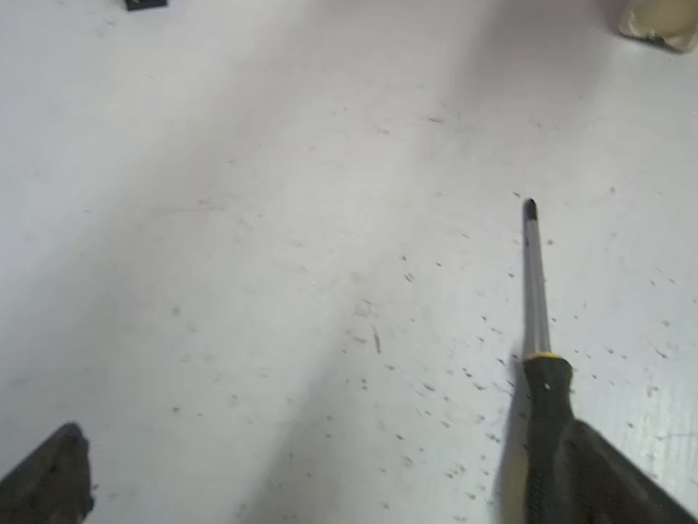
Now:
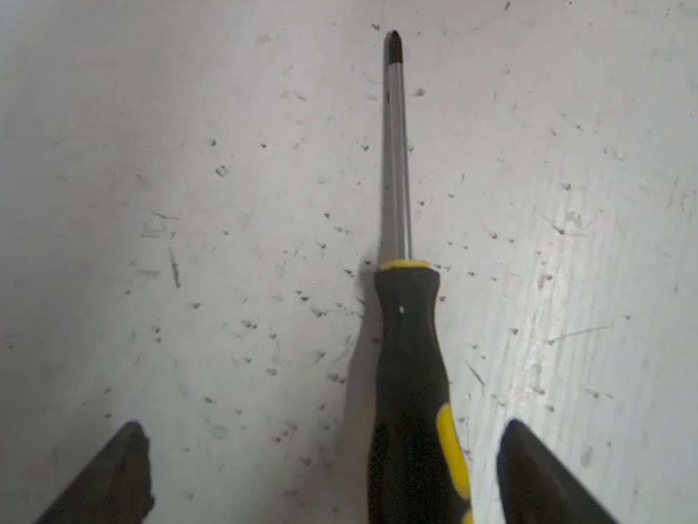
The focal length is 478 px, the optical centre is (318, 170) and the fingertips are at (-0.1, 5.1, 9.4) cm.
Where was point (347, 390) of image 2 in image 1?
[502, 448]
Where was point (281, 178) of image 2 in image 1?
[451, 288]
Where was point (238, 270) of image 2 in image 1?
[421, 347]
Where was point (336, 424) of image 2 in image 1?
[494, 472]
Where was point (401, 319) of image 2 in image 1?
[547, 393]
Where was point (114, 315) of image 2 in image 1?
[334, 365]
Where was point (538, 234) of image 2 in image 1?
[645, 355]
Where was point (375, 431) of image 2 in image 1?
[528, 482]
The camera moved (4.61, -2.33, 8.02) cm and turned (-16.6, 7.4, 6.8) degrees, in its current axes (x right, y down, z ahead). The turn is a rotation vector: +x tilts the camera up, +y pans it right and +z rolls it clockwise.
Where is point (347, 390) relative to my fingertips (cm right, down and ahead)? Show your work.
Match in image 1: (502, 448)
Lens distortion: small
Corrected for the turn = (502, 448) rotated by (16.6, -7.4, -6.8) degrees = (438, 262)
Shift in y = 262 − 390 = -128 px
Pixels from centre = 262 − 170 = 92 px
Depth = (focal length × move down − pixels from centre × move ahead) ÷ shift = (478 × (-2.33) − 92 × 8.02) ÷ (-128) = (-1113.74 − 737.84) ÷ (-128) = -1851.58 ÷ (-128) = 14.5 cm
Right of the camera ≈ 0.9 cm
Down from the camera ≈ 6.3 cm
Offset = (right, down, depth) − fingertips = (0.9, 6.3, 14.5) − (-0.1, 5.1, 9.4) = (1.0, 1.2, 5.1) cm
Would the fingertips close on that exact spot? no
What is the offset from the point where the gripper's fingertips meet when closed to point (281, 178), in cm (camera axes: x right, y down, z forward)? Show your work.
Match in image 1: (451, 288)
Lens distortion: small
Corrected for the turn = (451, 288) rotated by (16.6, -7.4, -6.8) degrees = (388, 134)
Shift in x = 388 − 281 = 107 px
Pixels from centre = 388 − 318 = 70 px
Depth = (focal length × move right − pixels from centre × move ahead) ÷ shift = (478 × 4.61 − 70 × 8.02) ÷ 107 = (2203.58 − 561.4) ÷ 107 = 1642.18 ÷ 107 = 15.3 cm
Right of the camera = (x − centre x) × depth ÷ focal length = (281 − 318) × 15.3 ÷ 478 = -1.2 cm
Down from the camera = (y − centre y) × depth ÷ focal length = (178 − 170) × 15.3 ÷ 478 = 0.3 cm
Offset = (right, down, depth) − fingertips = (-1.2, 0.3, 15.3) − (-0.1, 5.1, 9.4) = (-1.1, -4.8, 5.9) cm
Would the fingertips close on that exact spot? no
